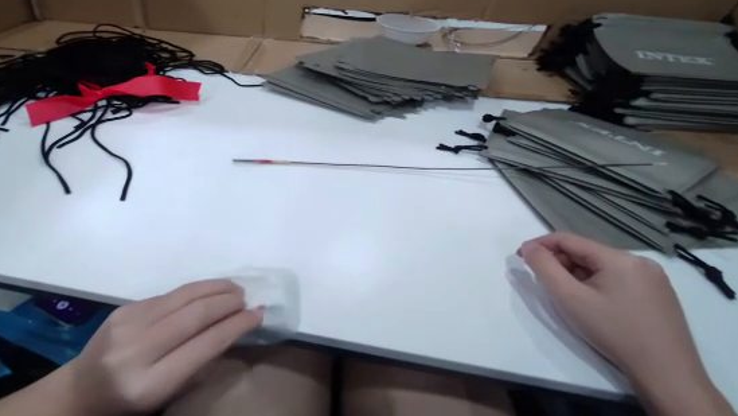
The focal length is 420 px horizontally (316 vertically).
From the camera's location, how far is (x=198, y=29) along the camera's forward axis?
25.31 inches

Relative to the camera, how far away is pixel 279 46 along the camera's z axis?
643 mm

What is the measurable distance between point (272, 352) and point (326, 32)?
24.23 inches

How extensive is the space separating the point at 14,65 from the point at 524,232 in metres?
0.681

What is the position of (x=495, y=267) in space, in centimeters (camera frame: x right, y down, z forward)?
(9.4, 5.4, 39.0)

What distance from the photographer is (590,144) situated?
499mm

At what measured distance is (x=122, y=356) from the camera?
9.11 inches

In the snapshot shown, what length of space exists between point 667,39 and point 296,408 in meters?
0.749

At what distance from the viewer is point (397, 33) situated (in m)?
0.686

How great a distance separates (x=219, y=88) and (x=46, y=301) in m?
0.443

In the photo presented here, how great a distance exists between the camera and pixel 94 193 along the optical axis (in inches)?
14.15

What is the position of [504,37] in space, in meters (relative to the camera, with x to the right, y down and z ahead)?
(0.275, -0.442, 0.824)

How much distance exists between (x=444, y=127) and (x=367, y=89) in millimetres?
114

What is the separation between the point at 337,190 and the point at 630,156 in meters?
0.299

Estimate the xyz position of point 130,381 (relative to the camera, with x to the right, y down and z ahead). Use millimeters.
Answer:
(-116, 108, 227)

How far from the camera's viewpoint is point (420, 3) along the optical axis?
629 millimetres

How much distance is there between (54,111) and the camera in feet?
1.400

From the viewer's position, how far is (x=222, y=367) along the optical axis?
0.403 metres
